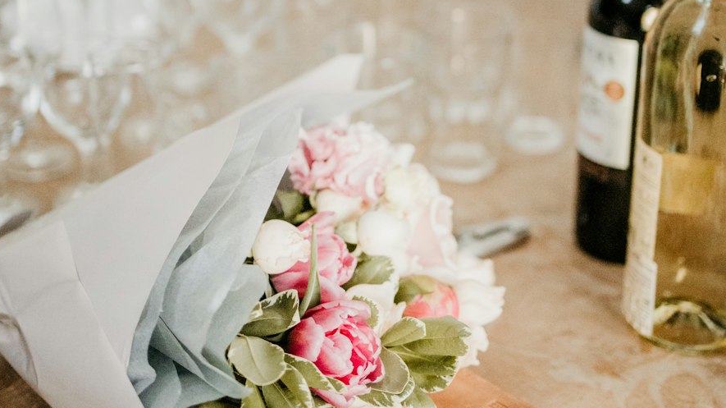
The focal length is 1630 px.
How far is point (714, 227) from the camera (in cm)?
108.9
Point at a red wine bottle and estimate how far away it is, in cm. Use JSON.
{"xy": [620, 64], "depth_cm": 114.5}
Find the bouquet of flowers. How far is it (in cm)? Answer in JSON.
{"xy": [351, 297], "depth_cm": 97.9}
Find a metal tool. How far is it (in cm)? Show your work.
Pixel: (495, 236)
Edge pixels: (458, 244), (530, 228)
Size in pixels = sqrt((530 - 458)^2 + (244 - 228)^2) = 74 px
Physical size ≈ 5.6 cm
Distance = focal length * physical size / size in pixels = 1630 * 5.6 / 74 = 123.4 cm
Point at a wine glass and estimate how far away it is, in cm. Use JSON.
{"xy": [85, 73], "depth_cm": 118.8}
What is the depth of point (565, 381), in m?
1.083
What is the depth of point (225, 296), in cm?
94.5
